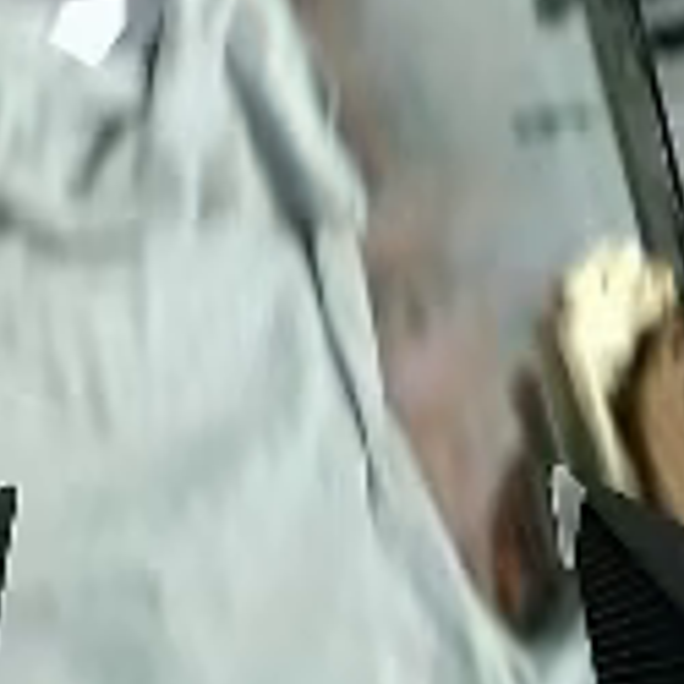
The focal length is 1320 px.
Depth estimate for pixel x=265, y=248, please. Use a full sentence.
Answer: From the look of it, pixel x=265, y=248 is 55.6 cm from the camera.
Depth of pixel x=331, y=227 from the viewer? Use a full sentence.
Answer: From where the picture was taken, pixel x=331, y=227 is about 61.0 cm away.
Which is at less depth: pixel x=57, y=413 or pixel x=177, y=13? Use a full sentence.
Answer: Between pixel x=57, y=413 and pixel x=177, y=13, the one closer to the camera is pixel x=57, y=413.
distance camera pixel x=517, y=13
Use a full sentence.
Answer: Pixel x=517, y=13 sits 91.2 cm from the camera.
30 cm — is pixel x=374, y=46 closer than that to the camera? (yes/no)
Answer: No
Guess how far pixel x=549, y=413 is from the lens. Use a full sentence.
Answer: The photo places pixel x=549, y=413 at a depth of 88.5 cm.
